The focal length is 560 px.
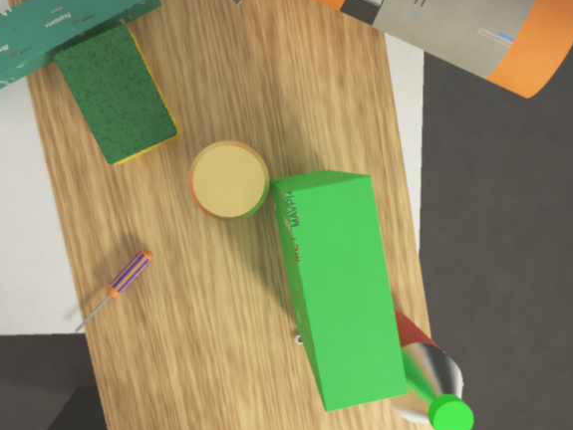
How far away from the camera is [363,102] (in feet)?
1.911

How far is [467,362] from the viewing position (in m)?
1.347

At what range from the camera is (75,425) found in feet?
3.592

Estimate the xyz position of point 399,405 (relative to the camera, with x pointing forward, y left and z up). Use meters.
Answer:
(0.460, -0.092, -0.156)

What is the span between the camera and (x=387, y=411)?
2.030ft

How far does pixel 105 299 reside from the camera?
573mm

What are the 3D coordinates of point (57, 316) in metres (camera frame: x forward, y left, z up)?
(0.581, 0.235, -0.104)

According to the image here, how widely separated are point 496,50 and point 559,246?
1036 millimetres

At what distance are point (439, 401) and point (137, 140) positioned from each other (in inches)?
13.64

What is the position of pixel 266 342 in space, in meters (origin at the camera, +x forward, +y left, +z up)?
(0.600, 0.021, -0.136)

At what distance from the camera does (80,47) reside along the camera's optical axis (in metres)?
0.516

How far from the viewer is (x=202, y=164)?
0.455m

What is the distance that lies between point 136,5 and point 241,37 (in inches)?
4.13

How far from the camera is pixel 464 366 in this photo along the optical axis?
1.347 metres

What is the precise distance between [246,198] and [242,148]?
4.0cm

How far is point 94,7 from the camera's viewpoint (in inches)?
20.29

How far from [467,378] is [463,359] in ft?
0.161

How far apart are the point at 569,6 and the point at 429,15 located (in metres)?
0.105
